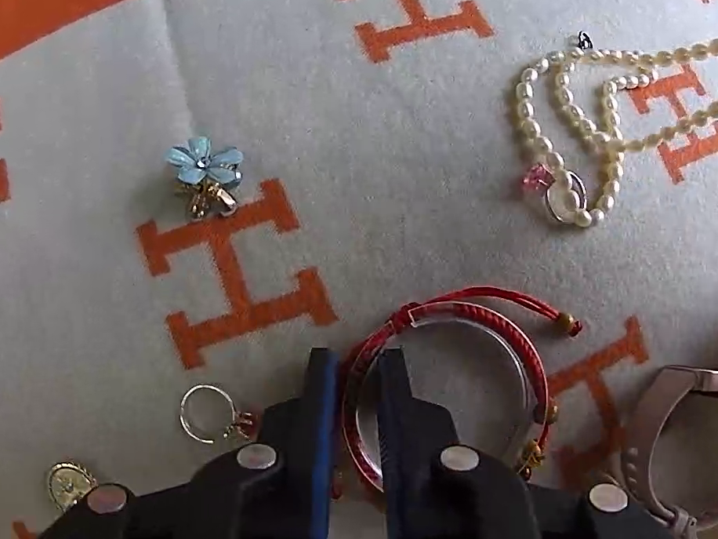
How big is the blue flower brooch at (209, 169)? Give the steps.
Physical size ≈ 2.3 cm
Edges: (197, 138), (227, 214)
Apparent size = sqrt((227 - 197)^2 + (214 - 138)^2) = 82 px
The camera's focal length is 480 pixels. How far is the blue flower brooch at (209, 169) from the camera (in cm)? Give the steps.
Depth = focal length * physical size / apparent size = 480 * 2.3 / 82 = 13.5 cm
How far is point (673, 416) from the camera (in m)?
0.130
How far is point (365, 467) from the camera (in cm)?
12.3
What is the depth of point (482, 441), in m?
0.127
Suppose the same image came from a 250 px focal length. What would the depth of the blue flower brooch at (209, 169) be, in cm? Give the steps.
Depth = focal length * physical size / apparent size = 250 * 2.3 / 82 = 7.0 cm
